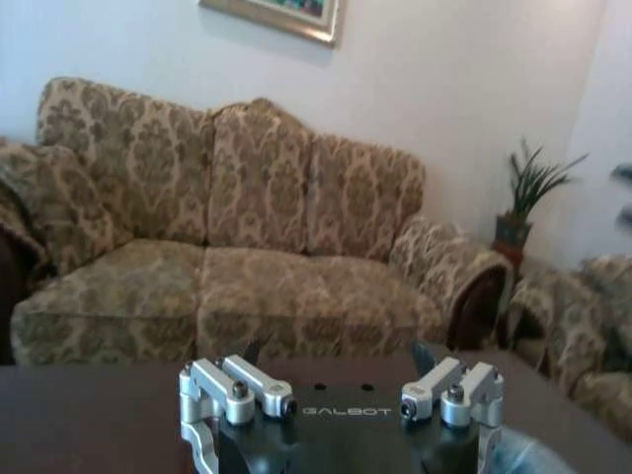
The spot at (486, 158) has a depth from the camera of 8.3ft.
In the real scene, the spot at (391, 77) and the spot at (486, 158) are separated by 3.2ft, point to point.
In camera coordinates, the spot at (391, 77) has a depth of 7.2ft.
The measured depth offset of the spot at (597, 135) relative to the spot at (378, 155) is 2.0ft.
